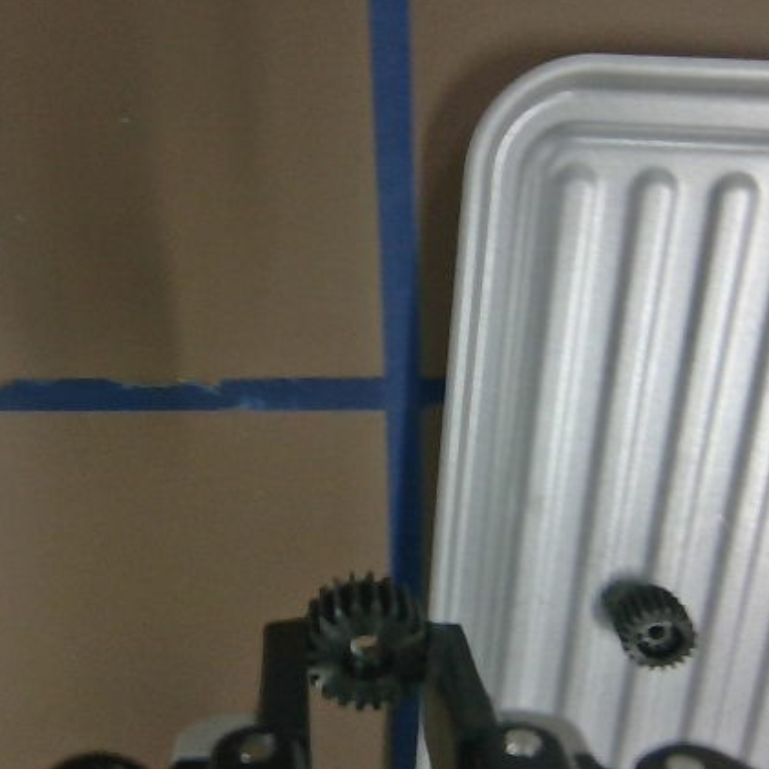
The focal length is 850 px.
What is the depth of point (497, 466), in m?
0.243
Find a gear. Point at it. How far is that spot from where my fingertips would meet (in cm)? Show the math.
Where the fingertips would meet: pixel (363, 676), depth ≈ 16.0 cm
Gear: pixel (368, 631), depth ≈ 14.8 cm
Ahead = object depth - fingertip depth = 14.8 - 16.0 = -1.2 cm
Right of the fingertips ≈ 0.0 cm
Down from the fingertips ≈ -1.2 cm
Straight-line distance = √(ahead² + right² + down²) = √((-1.2)² + 0.0² + (-1.2)²) = 1.7 cm
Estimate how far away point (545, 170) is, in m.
0.218
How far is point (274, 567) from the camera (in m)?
0.261
